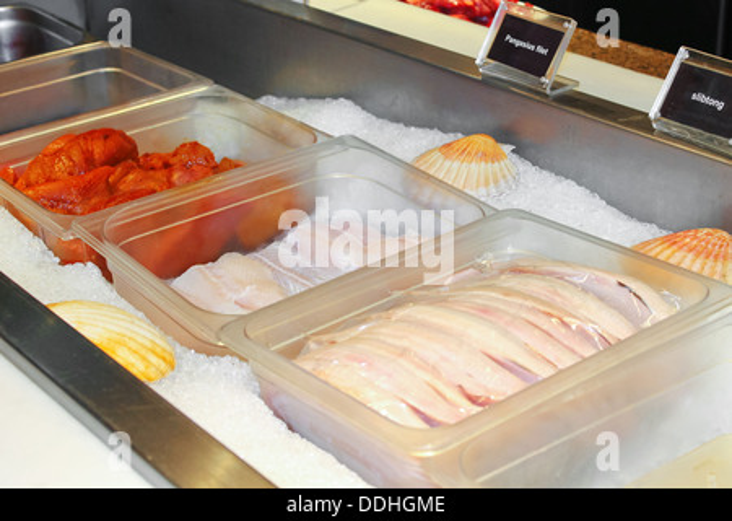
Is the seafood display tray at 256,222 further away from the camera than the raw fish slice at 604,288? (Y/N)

Y.

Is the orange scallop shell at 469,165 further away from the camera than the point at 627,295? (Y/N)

Y.

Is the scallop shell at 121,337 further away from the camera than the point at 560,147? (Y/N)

N.

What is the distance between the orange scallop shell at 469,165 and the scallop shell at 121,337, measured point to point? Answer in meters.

0.449 m.

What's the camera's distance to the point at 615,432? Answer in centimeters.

106.2 cm.

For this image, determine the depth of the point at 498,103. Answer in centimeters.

152.8 cm.

